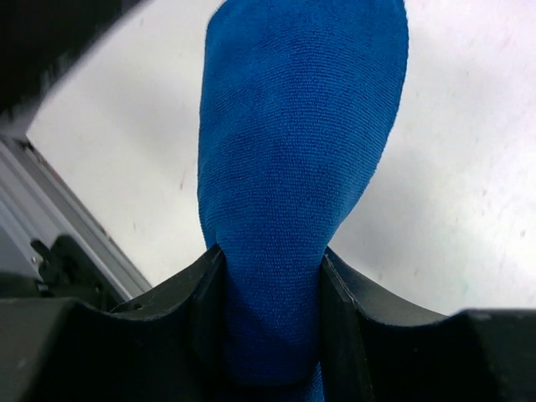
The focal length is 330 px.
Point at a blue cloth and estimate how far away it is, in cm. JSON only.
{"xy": [304, 75], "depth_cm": 11.1}
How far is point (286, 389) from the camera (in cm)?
11.0
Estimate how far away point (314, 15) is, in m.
0.114
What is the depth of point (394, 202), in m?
0.293
